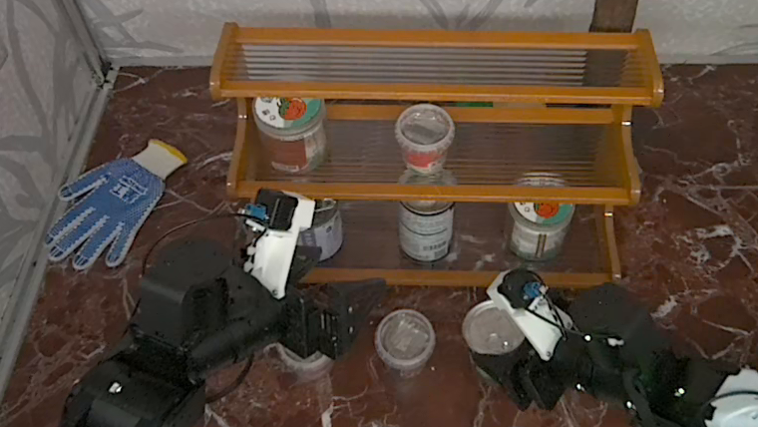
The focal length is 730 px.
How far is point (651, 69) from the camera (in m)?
0.80
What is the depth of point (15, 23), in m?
1.04
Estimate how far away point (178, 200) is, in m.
1.06
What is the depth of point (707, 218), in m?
1.04
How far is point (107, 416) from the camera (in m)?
0.53
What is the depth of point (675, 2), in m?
1.19
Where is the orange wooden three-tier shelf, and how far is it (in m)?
(425, 157), 0.873 m
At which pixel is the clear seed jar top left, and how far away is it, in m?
(281, 371), 0.898 m
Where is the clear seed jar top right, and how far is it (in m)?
(406, 339), 0.865 m
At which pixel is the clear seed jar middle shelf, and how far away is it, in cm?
(424, 131), 86.8 cm
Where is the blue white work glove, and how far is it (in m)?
(109, 204), 1.055 m
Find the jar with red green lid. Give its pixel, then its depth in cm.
(292, 129), 84.3 cm
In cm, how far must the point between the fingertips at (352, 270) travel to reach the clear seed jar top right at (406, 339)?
16.8
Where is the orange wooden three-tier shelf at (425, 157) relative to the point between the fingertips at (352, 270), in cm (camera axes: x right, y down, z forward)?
7.6, -11.0, 12.8
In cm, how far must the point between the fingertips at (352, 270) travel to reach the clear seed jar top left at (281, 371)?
23.9
